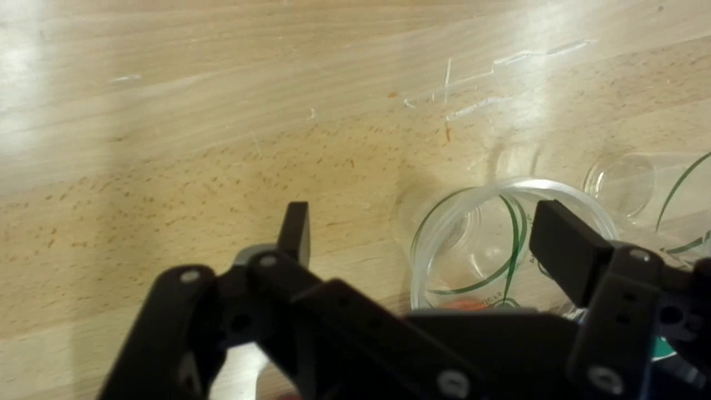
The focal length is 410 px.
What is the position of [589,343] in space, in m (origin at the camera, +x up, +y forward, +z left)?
(-0.026, 0.075, -0.043)

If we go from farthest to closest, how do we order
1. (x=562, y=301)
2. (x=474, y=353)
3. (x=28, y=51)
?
(x=562, y=301) → (x=28, y=51) → (x=474, y=353)

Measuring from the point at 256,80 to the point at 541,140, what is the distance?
18.6 cm

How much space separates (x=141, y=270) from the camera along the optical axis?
0.25 meters

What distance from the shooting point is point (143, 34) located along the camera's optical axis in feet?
0.77

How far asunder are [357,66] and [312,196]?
0.277 feet

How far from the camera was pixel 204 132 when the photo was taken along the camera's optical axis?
0.24 m

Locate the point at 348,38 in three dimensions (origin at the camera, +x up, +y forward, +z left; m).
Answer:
(0.098, 0.245, 0.005)

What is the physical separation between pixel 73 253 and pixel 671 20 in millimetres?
406

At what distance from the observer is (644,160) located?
0.28m

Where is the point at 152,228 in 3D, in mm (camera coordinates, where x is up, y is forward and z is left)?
(-17, 248, 124)

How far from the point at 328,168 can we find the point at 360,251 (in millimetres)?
58

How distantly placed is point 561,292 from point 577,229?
18.2cm

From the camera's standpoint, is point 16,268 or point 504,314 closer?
point 504,314

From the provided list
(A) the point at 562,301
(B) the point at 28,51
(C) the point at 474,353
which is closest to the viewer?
(C) the point at 474,353

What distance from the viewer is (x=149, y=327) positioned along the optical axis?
8.7 cm

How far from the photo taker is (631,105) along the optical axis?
274 mm

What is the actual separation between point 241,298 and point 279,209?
14.8cm

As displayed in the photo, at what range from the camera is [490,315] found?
9.5 centimetres

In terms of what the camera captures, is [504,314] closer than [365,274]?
Yes

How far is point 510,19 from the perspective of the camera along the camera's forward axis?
25.4cm

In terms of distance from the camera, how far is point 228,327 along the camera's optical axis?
0.366 feet
